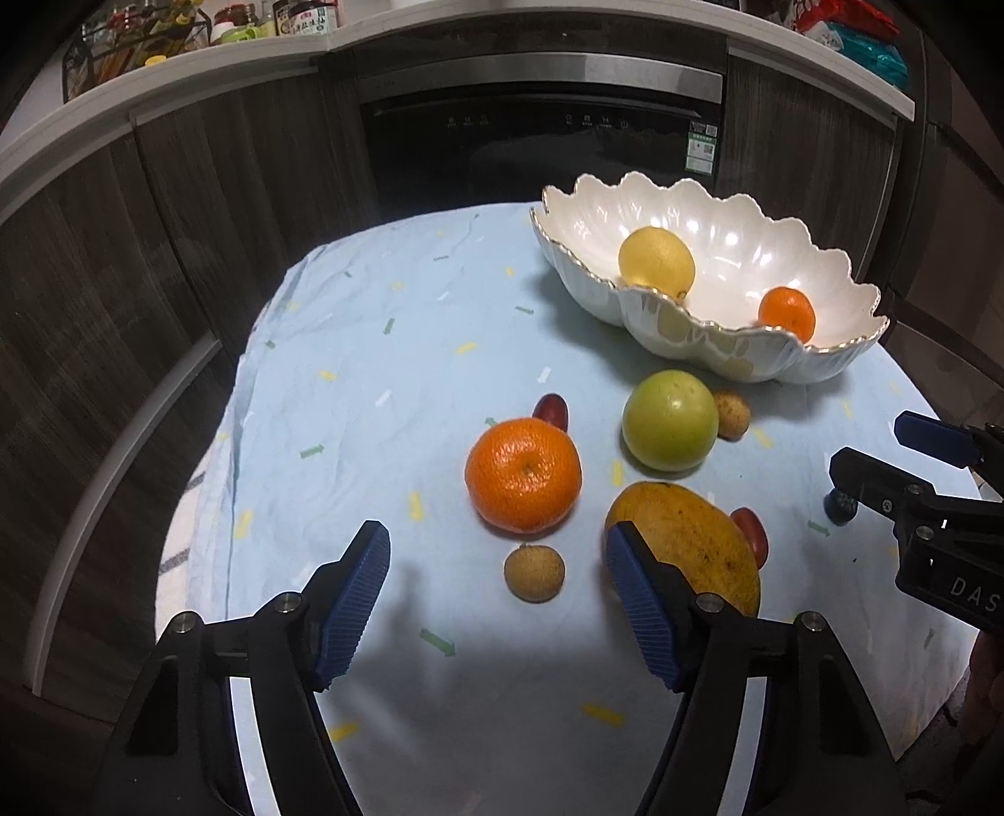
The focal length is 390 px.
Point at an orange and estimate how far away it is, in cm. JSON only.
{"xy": [524, 471], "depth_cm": 14.1}
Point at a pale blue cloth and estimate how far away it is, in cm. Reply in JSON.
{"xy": [409, 332], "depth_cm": 25.4}
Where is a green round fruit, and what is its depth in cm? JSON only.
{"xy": [671, 415], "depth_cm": 15.2}
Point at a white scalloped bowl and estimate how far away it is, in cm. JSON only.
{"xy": [747, 253], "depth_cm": 28.9}
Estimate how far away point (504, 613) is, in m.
0.136
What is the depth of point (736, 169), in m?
0.394
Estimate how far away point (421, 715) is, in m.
0.111
